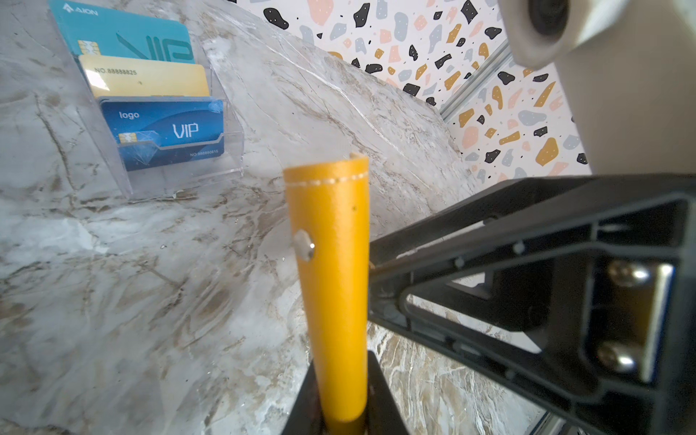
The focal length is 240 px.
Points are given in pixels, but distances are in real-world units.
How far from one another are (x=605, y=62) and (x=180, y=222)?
268 millimetres

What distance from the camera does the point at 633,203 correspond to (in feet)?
0.18

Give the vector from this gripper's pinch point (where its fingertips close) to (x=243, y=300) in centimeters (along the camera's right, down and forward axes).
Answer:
(-8.8, 0.8, 12.4)

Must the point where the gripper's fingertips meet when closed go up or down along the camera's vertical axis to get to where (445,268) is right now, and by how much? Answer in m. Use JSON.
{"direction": "up", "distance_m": 0.039}

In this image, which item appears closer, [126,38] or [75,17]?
[75,17]

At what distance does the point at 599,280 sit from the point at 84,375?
10.05 inches

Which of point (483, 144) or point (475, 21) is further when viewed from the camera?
point (483, 144)

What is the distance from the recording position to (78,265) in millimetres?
171

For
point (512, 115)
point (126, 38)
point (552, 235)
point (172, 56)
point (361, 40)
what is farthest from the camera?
point (512, 115)

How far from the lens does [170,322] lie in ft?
0.60

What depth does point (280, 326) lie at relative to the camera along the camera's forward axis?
22.4cm

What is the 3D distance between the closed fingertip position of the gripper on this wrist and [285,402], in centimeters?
14.0

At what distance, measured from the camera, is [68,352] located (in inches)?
5.95

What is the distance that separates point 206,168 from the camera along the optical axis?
0.25 meters

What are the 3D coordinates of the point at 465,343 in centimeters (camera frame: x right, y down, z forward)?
(4.0, 3.5, 8.0)

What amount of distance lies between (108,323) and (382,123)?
503 millimetres

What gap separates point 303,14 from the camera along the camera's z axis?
18.89 inches

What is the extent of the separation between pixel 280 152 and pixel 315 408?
0.30 meters

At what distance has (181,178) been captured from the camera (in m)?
0.23

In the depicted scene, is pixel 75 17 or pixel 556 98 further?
pixel 556 98

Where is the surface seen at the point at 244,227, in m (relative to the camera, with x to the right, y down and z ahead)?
(-0.100, -0.001, 0.248)

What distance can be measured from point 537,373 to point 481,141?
31.53 inches

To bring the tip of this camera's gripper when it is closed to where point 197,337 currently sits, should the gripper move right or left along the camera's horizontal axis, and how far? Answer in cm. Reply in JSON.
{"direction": "left", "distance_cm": 11.1}

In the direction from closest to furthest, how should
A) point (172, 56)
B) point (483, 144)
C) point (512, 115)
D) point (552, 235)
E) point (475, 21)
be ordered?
point (552, 235)
point (172, 56)
point (475, 21)
point (512, 115)
point (483, 144)

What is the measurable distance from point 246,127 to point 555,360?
0.34 m

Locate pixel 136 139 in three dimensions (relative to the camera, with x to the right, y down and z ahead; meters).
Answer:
(-0.168, -0.068, 0.199)

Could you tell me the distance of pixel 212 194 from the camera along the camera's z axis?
0.25 m
